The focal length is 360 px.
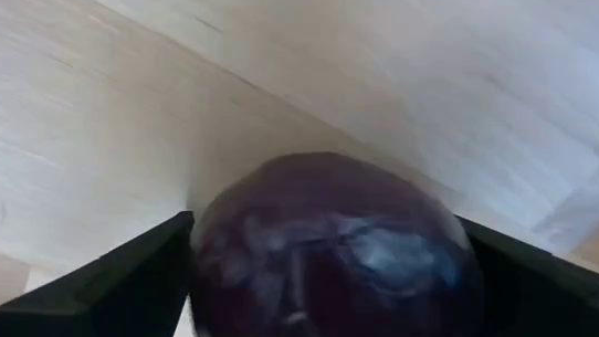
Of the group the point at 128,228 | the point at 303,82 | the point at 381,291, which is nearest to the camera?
the point at 381,291

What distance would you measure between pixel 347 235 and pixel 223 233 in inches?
1.05

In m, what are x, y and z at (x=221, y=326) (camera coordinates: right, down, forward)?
(-0.016, 0.032, 0.072)

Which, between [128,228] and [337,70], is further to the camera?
[128,228]

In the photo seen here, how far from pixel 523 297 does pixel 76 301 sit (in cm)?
8.2

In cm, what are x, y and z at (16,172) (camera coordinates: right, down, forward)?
(-8.2, 0.1, 9.9)

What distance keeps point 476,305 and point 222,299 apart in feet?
0.17

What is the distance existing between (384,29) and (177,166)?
0.06 metres

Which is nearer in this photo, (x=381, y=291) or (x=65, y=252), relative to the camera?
(x=381, y=291)

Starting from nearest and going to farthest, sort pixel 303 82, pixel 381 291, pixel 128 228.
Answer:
pixel 381 291 < pixel 303 82 < pixel 128 228

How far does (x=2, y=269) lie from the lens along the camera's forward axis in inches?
4.62

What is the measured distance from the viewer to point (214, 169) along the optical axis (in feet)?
0.33

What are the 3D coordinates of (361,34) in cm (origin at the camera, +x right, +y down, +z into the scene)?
(1.4, -3.1, 8.2)

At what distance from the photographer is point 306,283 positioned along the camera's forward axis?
6.7 cm

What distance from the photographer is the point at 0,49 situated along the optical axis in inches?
3.26

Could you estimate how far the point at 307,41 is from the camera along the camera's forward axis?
0.271 feet

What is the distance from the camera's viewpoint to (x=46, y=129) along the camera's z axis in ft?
0.30

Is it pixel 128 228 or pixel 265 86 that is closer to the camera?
pixel 265 86

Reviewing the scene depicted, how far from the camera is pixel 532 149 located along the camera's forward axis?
0.10m

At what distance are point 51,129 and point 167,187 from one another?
34 millimetres

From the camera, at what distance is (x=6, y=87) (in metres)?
0.09

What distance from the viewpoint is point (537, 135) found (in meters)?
0.09

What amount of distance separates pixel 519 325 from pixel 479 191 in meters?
0.04
